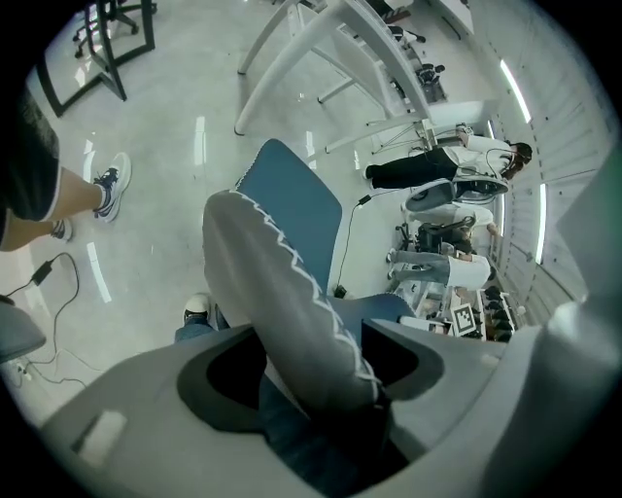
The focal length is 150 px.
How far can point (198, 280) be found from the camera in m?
0.618

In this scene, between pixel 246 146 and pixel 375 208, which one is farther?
pixel 375 208

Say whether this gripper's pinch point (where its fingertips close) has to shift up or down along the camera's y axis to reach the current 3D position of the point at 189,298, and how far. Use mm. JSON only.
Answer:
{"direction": "down", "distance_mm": 181}

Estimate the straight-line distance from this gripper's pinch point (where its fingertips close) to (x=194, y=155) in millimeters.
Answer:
870

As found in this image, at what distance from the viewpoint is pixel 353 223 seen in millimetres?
1383

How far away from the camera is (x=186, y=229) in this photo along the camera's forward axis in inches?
22.06

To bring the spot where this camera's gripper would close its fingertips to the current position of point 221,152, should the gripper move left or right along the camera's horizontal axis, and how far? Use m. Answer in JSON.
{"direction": "left", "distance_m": 0.466}

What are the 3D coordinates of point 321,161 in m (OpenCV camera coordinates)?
(0.078, -0.682, 1.027)

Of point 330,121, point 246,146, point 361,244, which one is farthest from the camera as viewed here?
point 361,244

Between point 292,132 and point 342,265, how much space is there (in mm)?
1144

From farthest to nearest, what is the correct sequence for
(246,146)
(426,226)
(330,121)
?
1. (426,226)
2. (330,121)
3. (246,146)

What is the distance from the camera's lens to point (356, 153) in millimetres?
1300

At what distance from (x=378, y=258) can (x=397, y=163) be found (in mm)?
1141

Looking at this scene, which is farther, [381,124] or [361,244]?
[361,244]

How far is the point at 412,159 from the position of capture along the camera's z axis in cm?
102.7

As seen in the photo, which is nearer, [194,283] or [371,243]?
[194,283]

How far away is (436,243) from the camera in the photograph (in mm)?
1796

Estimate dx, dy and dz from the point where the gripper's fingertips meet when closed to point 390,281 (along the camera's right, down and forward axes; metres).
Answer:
(1.273, 0.446, 2.085)

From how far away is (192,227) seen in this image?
58.0cm

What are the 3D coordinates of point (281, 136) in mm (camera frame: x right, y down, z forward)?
(-189, -729, 793)

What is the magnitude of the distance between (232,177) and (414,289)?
2.535 meters

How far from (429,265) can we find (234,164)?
2291mm

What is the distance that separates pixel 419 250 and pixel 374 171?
158.4 cm

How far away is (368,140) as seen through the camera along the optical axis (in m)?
1.441

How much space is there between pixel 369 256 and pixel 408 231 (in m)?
1.311

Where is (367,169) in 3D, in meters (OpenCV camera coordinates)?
(0.600, -0.858, 1.387)

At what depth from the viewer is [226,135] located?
0.598 meters
